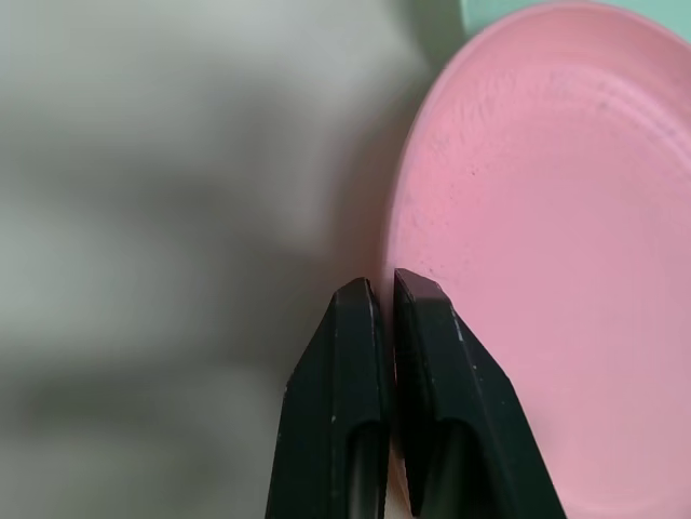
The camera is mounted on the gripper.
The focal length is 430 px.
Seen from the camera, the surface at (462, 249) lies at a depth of 4.8 inches.
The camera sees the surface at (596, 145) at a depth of 6.2 inches.
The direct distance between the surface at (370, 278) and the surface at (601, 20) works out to 4.4 inches.
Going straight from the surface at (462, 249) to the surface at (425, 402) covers 2.7 inches.
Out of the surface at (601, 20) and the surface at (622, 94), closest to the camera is the surface at (601, 20).
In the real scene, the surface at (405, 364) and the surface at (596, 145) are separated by 5.3 inches, point to point.
